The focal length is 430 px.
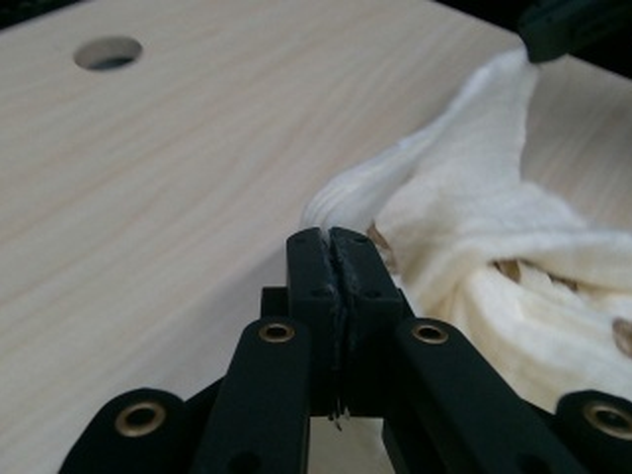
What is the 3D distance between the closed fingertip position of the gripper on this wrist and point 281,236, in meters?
0.108

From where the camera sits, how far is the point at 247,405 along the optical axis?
57 millimetres

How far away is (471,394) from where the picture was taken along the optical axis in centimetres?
6.0

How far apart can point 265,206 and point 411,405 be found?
0.171 m

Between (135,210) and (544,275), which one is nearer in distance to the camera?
(544,275)

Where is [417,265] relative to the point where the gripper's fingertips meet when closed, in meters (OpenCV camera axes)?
(0.040, 0.006, 0.071)

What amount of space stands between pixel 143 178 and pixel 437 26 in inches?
10.86

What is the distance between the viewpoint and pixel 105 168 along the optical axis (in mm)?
237

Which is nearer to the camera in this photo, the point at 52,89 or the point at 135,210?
the point at 135,210

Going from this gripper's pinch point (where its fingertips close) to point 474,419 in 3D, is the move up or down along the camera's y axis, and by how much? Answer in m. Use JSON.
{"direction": "down", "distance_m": 0.017}

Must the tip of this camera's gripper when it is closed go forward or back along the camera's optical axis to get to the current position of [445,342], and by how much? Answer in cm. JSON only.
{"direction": "back", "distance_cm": 4.1}

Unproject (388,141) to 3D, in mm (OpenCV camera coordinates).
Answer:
(44, -60, 269)

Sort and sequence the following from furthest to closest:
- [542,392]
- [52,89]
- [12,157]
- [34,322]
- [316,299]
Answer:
[52,89]
[12,157]
[34,322]
[542,392]
[316,299]

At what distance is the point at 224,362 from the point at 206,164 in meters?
0.120

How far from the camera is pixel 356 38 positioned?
1.128ft

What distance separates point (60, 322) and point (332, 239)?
5.40 inches

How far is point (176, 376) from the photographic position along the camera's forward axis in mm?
171

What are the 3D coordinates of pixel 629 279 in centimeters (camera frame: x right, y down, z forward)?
(12.7, 1.7, 18.2)

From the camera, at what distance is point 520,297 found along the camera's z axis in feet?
0.563

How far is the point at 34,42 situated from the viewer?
30.8 cm

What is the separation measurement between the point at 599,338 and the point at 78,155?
26.7 centimetres

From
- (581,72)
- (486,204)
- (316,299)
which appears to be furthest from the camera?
(581,72)

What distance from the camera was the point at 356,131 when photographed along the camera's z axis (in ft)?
0.897

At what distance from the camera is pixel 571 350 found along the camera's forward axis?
0.152 m

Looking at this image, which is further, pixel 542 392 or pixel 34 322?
pixel 34 322

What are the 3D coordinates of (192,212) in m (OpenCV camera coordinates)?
(-0.066, -0.013, 0.223)

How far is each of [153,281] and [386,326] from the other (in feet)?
0.479
